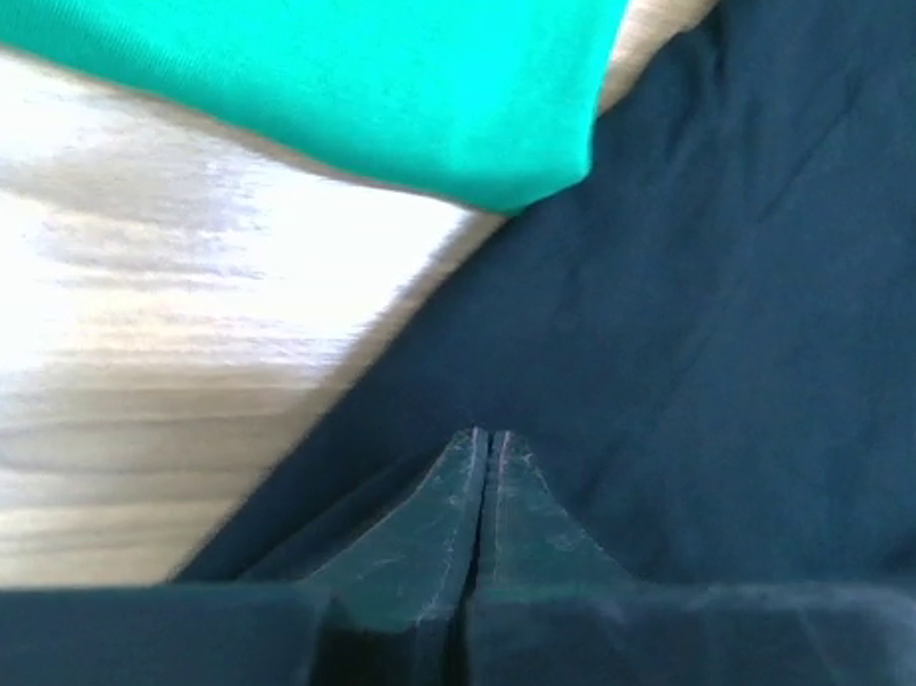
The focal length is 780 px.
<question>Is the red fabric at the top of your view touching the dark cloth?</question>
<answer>That fabric is green, not red.</answer>
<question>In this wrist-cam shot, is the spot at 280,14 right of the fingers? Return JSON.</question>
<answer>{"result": false}</answer>
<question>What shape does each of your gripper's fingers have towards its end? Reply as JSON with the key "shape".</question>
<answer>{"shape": "tapered"}</answer>
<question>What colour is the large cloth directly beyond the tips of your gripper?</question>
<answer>It is dark navy blue.</answer>
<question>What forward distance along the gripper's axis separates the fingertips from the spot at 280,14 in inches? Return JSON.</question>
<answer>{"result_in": 3.0}</answer>
